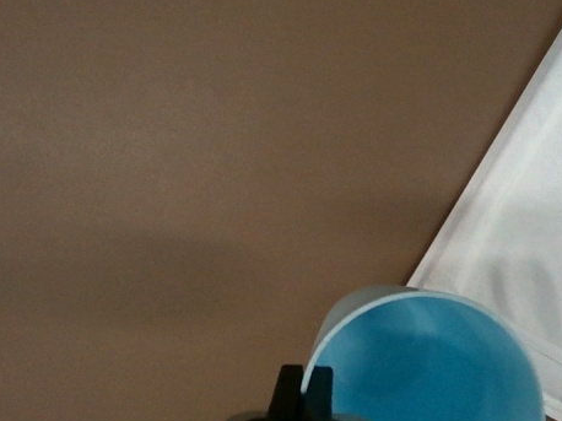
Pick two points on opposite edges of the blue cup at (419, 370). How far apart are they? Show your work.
True span ≈ 7.9 cm
Edges: (317, 338), (543, 409)
Span in the image = √((543 - 317)² + (409 - 338)²) = 237 px
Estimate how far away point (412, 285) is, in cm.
37.4
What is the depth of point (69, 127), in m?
0.351
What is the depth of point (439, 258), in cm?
37.5
